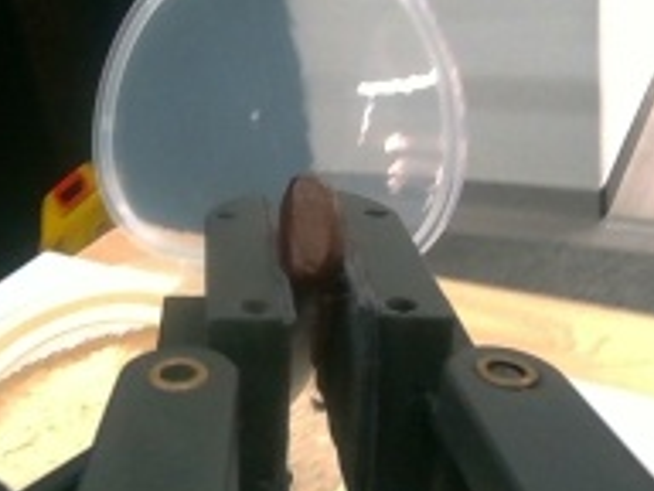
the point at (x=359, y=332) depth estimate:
0.082m
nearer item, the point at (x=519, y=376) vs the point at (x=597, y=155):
The point at (x=519, y=376)
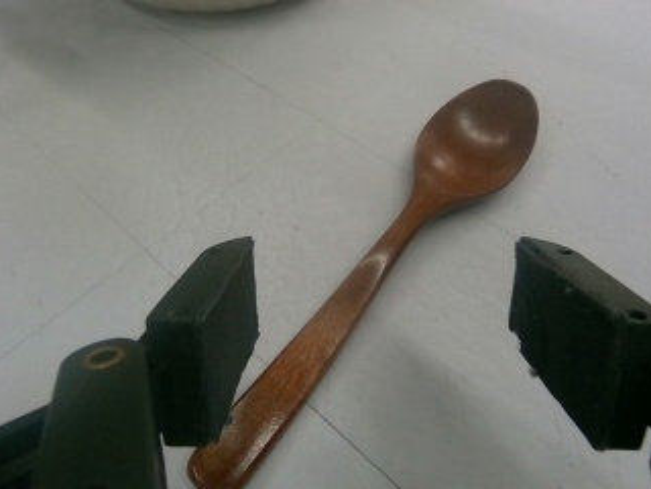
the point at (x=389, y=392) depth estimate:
0.132m
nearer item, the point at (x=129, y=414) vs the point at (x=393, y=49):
The point at (x=129, y=414)
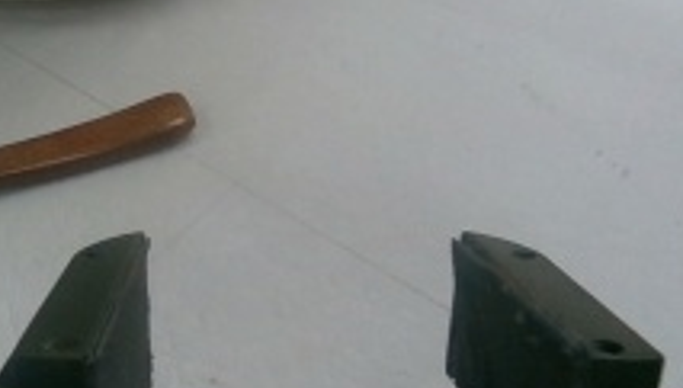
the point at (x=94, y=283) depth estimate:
0.084m
